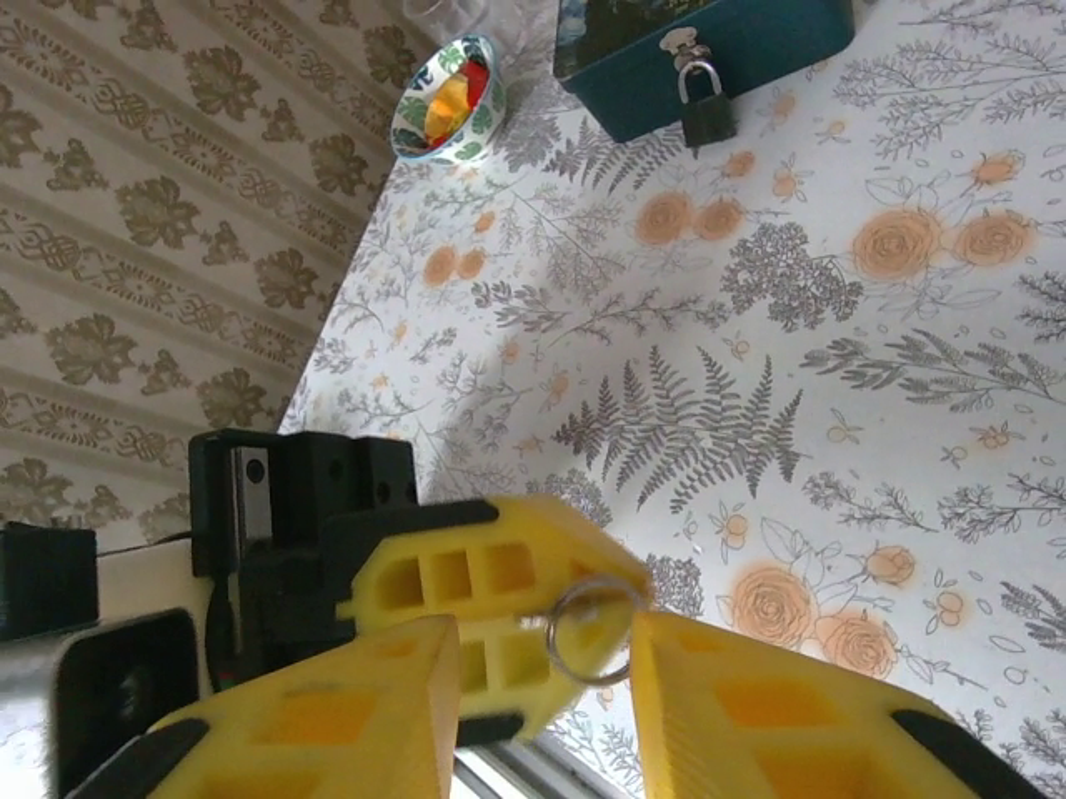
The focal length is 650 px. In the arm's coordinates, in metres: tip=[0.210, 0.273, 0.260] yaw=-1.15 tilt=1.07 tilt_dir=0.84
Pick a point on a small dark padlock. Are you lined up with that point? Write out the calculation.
Small dark padlock: pixel (708, 124)
Spot straight below the gripper: (900, 697)
Offset right in the picture ≈ -0.027 m
Offset up in the picture ≈ 0.335 m
Picture right, in the arm's axes = (cos(yaw), sin(yaw)) = (cos(-1.15), sin(-1.15)) = (0.408, -0.913)
Picture up, in the arm's axes = (-sin(yaw), cos(yaw)) = (0.913, 0.408)
Move = offset right · picture right + offset up · picture up = -0.027 · (0.408, -0.913) + 0.335 · (0.913, 0.408) = (0.295, 0.161) m
Goal = tip + move = (0.210, 0.273) + (0.295, 0.161) = (0.505, 0.434) m
Length of the move = √(0.295² + 0.161²) = 0.336 m
Lined up (within 0.02 m)? 0.336 ≥ 0.02, so no
